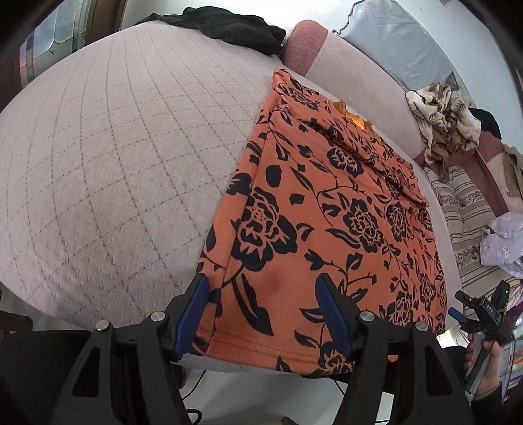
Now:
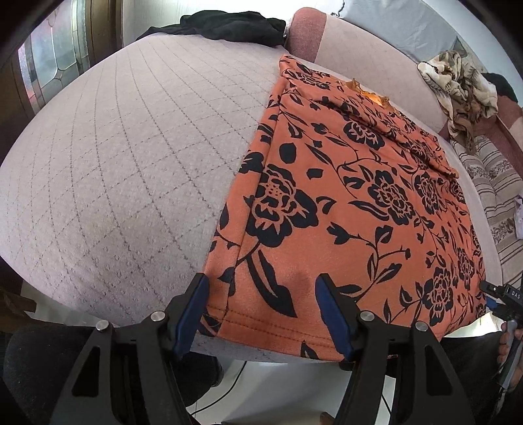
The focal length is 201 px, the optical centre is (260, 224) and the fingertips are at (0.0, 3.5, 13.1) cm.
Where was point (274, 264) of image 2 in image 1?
[255, 287]
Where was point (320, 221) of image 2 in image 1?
[299, 247]
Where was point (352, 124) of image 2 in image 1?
[335, 150]
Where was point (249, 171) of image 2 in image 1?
[237, 193]
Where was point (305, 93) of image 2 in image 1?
[295, 112]
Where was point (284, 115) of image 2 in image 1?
[273, 134]
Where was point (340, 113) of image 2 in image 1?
[325, 136]
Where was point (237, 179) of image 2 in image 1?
[224, 200]
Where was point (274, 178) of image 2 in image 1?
[260, 203]
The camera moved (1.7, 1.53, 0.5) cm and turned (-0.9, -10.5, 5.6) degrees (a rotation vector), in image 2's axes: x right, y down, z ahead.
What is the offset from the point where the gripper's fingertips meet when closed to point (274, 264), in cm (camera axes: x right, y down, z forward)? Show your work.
Match in image 1: (255, 287)
Lens distortion: small
Without the rotation = (255, 287) rotated by (0.9, 10.5, -5.6) degrees = (298, 283)
Disparity in x = 298 - 274 = 24 px
Pixels from centre = 298 - 260 = 38 px
Depth = (focal length * move right - pixels from centre * move ahead) / disparity = (201 * 1.7 - 38 * 0.5) / 24 = (341.7 - 19) / 24 = 322.7 / 24 = 13.4 cm
Right of the camera = (x - centre x) * depth / focal length = (274 - 260) * 13.4 / 201 = 0.9 cm
Down from the camera = (y - centre y) * depth / focal length = (264 - 224) * 13.4 / 201 = 2.7 cm
Offset = (right, down, depth) - fingertips = (0.9, 2.7, 13.4) - (0.0, 3.5, 13.1) = (0.9, -0.8, 0.3) cm
Between the fingers? maybe
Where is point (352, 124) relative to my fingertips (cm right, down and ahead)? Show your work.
Match in image 1: (335, 150)
Lens distortion: too large to triangulate
Estimated depth ≈ 24.5 cm
Right of the camera ≈ 13.3 cm
Down from the camera ≈ -14.7 cm
Offset = (right, down, depth) - fingertips = (13.3, -14.7, 24.5) - (0.0, 3.5, 13.1) = (13.3, -18.2, 11.4) cm
Between the fingers? no
